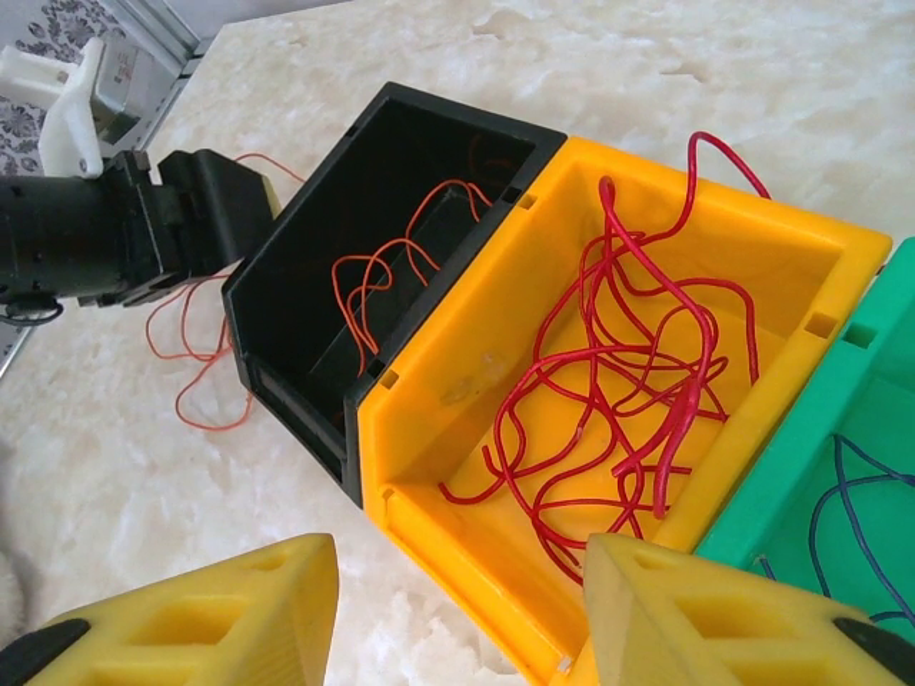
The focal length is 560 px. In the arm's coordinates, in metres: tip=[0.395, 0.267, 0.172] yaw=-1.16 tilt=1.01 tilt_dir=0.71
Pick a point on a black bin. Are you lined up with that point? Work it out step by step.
Black bin: pixel (415, 139)
Where the gripper would land if it went straight down: (632, 611)
Gap right in the image: about -0.067 m
Gap up in the image: about 0.229 m
Image right, in the arm's axes = (cos(yaw), sin(yaw)) = (cos(-1.16), sin(-1.16)) = (0.399, -0.917)
Image up, in the arm's axes = (-sin(yaw), cos(yaw)) = (0.917, 0.399)
Move = gap right * image right + gap up * image up = -0.067 * (0.399, -0.917) + 0.229 * (0.917, 0.399) = (0.183, 0.153) m
Target = tip + move = (0.395, 0.267) + (0.183, 0.153) = (0.578, 0.420) m
Distance to move = sqrt(0.183^2 + 0.153^2) = 0.239 m
Lined up (within 0.02 m)? 0.239 >= 0.02, so no
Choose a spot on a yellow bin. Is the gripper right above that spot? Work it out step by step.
Yellow bin: pixel (805, 265)
Where the gripper would land if it went straight down: (632, 611)
Gap right in the image: about 0.083 m
Gap up in the image: about 0.099 m
Image right, in the arm's axes = (cos(yaw), sin(yaw)) = (cos(-1.16), sin(-1.16)) = (0.399, -0.917)
Image up, in the arm's axes = (-sin(yaw), cos(yaw)) = (0.917, 0.399)
Move = gap right * image right + gap up * image up = 0.083 * (0.399, -0.917) + 0.099 * (0.917, 0.399) = (0.124, -0.037) m
Target = tip + move = (0.395, 0.267) + (0.124, -0.037) = (0.519, 0.230) m
Distance to move = sqrt(0.124^2 + (-0.037)^2) = 0.129 m
Lined up (within 0.02 m)? 0.129 >= 0.02, so no
